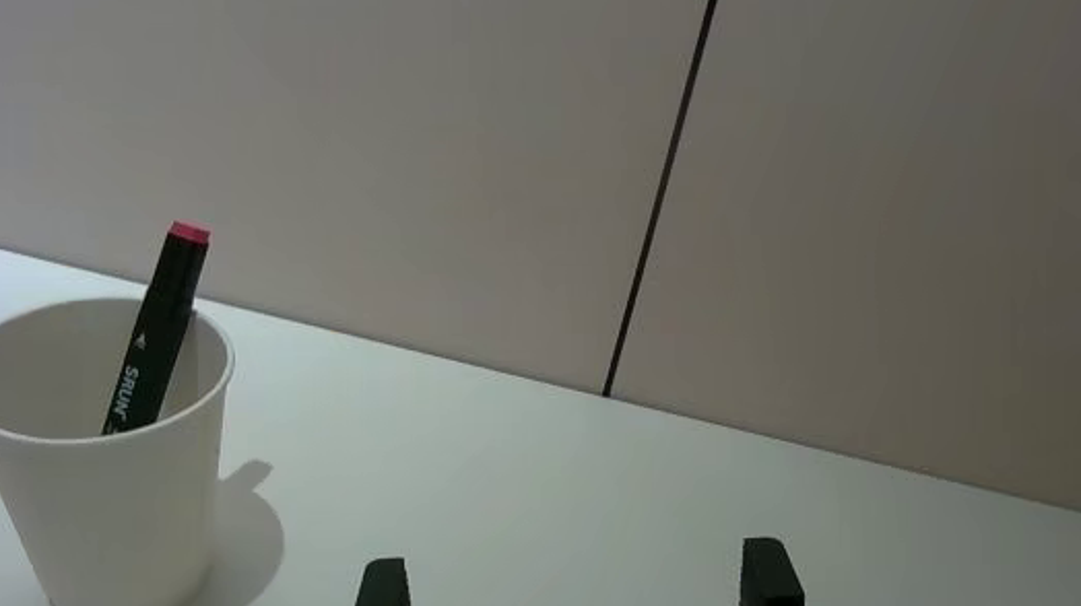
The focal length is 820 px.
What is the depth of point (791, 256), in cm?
45.5
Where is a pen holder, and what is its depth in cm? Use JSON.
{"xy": [110, 510], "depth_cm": 28.5}
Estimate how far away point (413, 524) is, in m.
0.41
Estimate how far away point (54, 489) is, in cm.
27.3
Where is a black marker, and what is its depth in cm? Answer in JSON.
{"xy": [170, 301], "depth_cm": 31.0}
